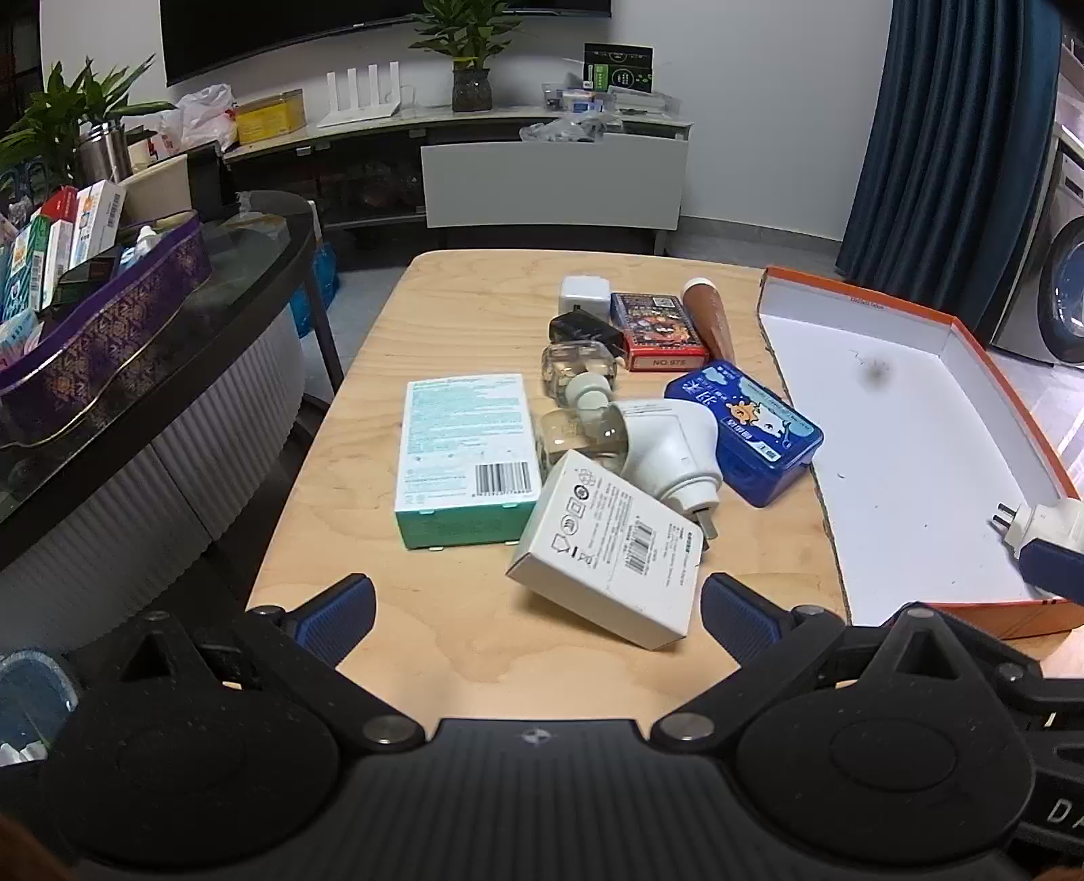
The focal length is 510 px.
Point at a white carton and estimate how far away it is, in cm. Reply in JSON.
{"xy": [610, 549], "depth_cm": 19.8}
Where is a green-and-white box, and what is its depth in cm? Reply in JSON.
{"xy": [468, 461], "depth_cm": 24.5}
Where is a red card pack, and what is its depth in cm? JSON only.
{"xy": [658, 329], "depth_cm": 35.9}
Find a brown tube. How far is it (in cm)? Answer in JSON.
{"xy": [709, 319], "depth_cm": 35.7}
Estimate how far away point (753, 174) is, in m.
1.395
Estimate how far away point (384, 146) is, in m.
1.062
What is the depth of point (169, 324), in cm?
31.1
